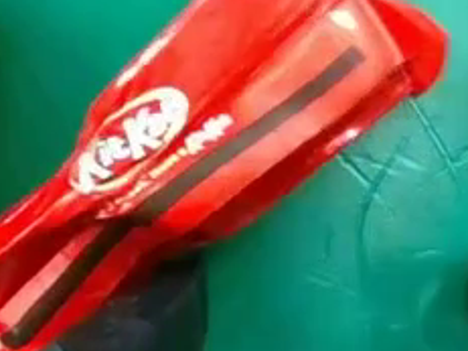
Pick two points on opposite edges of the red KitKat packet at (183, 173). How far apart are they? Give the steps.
True size ~ 2.6 cm
Endpoints: (114, 81), (228, 234)
Size in pixels = sqrt((228 - 114)**2 + (234 - 81)**2) = 191 px
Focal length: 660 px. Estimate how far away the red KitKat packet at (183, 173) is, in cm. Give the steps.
Depth = focal length * true size / size in pixels = 660 * 2.6 / 191 = 9.0 cm
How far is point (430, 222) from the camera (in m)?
0.108
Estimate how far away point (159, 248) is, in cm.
9.3
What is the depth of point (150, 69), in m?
0.090
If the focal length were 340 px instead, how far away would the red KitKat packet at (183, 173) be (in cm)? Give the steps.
Depth = focal length * true size / size in pixels = 340 * 2.6 / 191 = 4.6 cm
